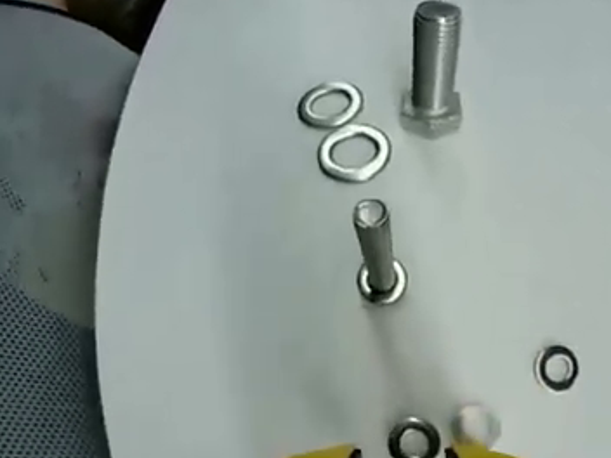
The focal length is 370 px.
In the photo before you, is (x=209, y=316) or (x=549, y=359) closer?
(x=549, y=359)

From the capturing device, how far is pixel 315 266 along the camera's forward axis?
157mm

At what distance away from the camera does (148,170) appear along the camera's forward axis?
0.215 m

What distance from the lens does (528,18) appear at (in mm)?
215

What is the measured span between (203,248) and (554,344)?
0.536ft

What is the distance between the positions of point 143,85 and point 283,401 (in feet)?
0.872

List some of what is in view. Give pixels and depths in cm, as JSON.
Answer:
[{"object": "pale disc", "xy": [473, 424], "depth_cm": 11.2}, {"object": "small washer", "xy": [413, 441], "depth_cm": 11.5}, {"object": "small stud", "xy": [375, 252], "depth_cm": 10.6}]

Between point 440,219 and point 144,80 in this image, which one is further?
point 144,80

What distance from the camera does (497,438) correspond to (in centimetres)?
10.7

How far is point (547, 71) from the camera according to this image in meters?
0.183

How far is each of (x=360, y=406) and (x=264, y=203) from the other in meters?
0.103

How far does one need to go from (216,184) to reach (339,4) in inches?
7.28

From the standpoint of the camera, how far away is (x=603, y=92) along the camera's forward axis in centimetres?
16.8

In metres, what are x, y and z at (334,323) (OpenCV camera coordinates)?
(0.011, 0.038, 0.144)

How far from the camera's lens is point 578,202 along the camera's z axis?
0.460 feet

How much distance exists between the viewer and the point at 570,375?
0.108 meters

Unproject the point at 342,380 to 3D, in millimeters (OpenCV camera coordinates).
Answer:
(13, 58, 132)
